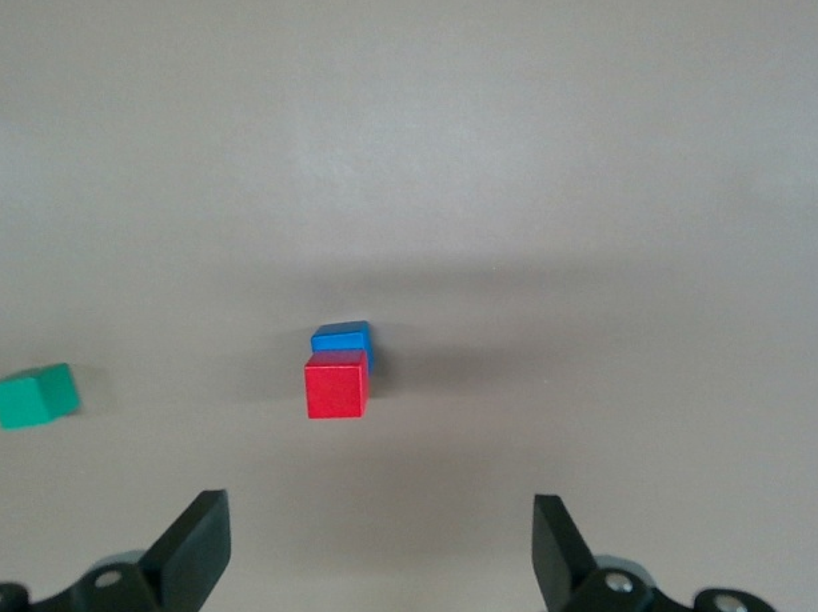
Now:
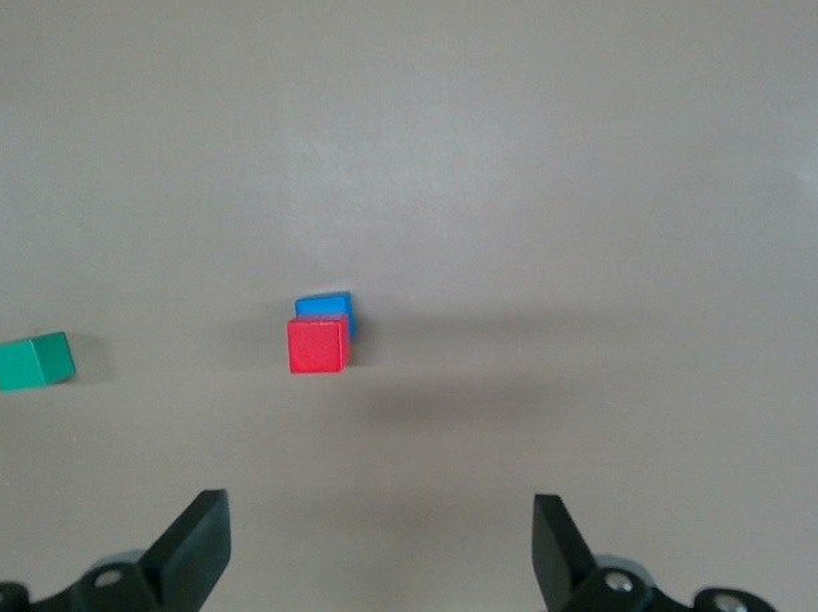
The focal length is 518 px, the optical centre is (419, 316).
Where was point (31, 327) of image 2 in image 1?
[32, 359]
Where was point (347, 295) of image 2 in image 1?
[365, 326]
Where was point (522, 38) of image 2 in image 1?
[554, 48]
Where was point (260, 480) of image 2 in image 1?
[276, 513]
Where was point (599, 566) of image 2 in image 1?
on the gripper
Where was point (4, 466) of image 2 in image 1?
[10, 499]
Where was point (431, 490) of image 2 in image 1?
[452, 522]
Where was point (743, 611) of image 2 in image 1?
on the gripper
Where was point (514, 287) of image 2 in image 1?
[541, 316]
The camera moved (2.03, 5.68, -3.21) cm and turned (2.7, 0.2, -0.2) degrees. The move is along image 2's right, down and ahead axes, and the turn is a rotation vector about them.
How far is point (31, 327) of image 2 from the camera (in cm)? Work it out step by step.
Match in image 1: (32, 359)
Lens distortion: small
Without the rotation = (32, 359) rotated by (-2.7, -0.2, 0.2) degrees = (27, 382)
Disparity in y = 382 - 327 = 55 px
Pixels from centre = 382 - 316 = 66 px
Depth = (focal length * move down - pixels from centre * move ahead) / disparity = (518 * 5.68 - 66 * (-3.21)) / 55 = (2942.24 - (-211.86)) / 55 = 3154.1 / 55 = 57.3 cm
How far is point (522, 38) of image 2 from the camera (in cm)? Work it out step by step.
Match in image 1: (554, 48)
Lens distortion: small
Without the rotation = (554, 48) rotated by (-2.7, -0.2, 0.2) degrees = (550, 79)
Disparity in y = 79 - 38 = 41 px
Pixels from centre = 79 - 316 = -237 px
Depth = (focal length * move down - pixels from centre * move ahead) / disparity = (518 * 5.68 - (-237) * (-3.21)) / 41 = (2942.24 - 760.77) / 41 = 2181.47 / 41 = 53.2 cm
